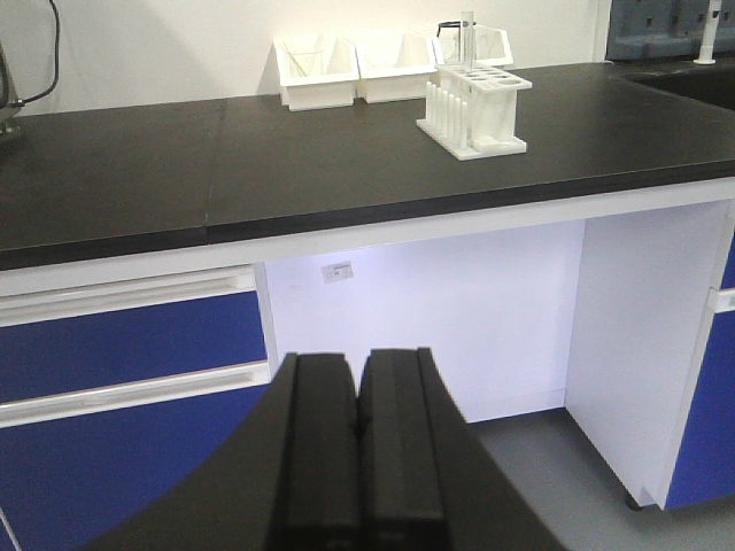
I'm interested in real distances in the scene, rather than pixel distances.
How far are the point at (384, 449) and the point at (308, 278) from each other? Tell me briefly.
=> Just about 103 cm.
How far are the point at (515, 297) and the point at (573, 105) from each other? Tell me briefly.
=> Just about 42 cm.
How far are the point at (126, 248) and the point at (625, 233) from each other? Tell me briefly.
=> Just about 85 cm.
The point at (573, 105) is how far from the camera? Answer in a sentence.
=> It's roughly 102 cm from the lens.
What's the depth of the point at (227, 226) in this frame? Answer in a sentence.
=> The point at (227, 226) sits about 64 cm away.
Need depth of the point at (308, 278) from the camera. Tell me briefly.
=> Roughly 111 cm from the viewpoint.
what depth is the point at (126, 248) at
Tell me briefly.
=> Roughly 63 cm.
